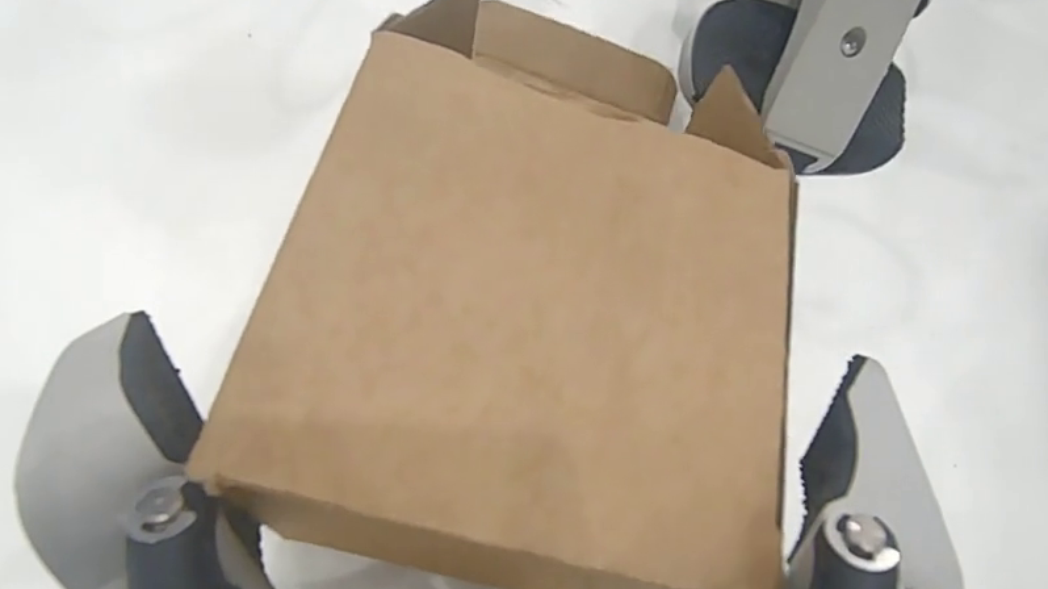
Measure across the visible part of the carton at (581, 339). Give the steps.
Real size ≈ 8.3 cm
Endpoints: (293, 219), (786, 424)
Size in the image = √((786 − 293)² + (424 − 219)²) = 534 px
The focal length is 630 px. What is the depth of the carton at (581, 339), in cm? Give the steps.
Depth = focal length × real size / size in the image = 630 × 8.3 / 534 = 9.8 cm
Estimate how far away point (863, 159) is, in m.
0.155
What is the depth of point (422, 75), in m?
0.111
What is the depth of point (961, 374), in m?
0.218
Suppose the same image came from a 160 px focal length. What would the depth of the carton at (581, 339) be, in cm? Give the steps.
Depth = focal length × real size / size in the image = 160 × 8.3 / 534 = 2.5 cm
